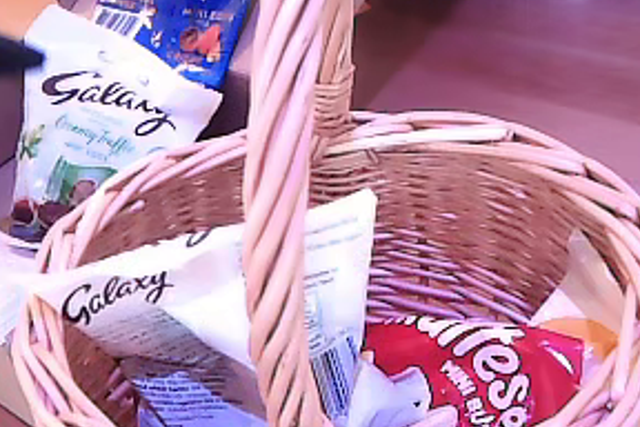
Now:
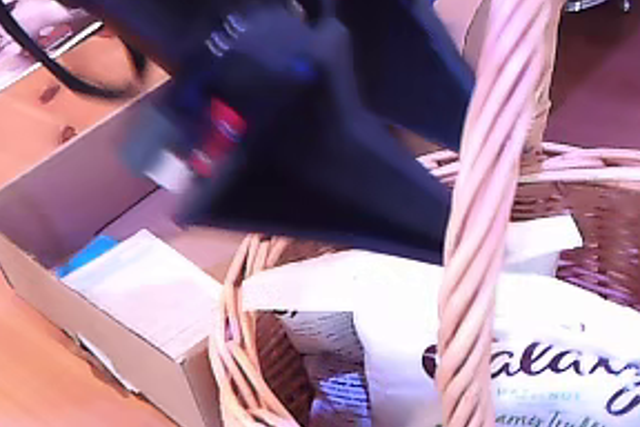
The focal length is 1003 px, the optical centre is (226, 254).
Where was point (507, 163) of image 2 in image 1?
[299, 101]
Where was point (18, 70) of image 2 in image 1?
out of view
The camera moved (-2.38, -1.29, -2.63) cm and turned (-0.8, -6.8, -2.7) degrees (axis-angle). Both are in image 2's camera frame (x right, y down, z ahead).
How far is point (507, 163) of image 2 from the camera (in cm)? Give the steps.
In image 1: (299, 101)
Lens distortion: small
With the camera's turn undone = (299, 101) rotated by (0.8, 6.8, 2.7) degrees = (428, 91)
Disparity in x = 428 − 507 = -79 px
Pixels from centre = 428 − 226 = 202 px
Depth = (focal length × move right − pixels from centre × move ahead) / disparity = (1003 × (-2.38) − 202 × (-2.63)) / (-79) = (-2387.14 − (-531.26)) / (-79) = -1855.88 / (-79) = 23.5 cm
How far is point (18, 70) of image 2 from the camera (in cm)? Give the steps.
In image 1: out of view, so can't triangulate
Depth ≈ 78.8 cm
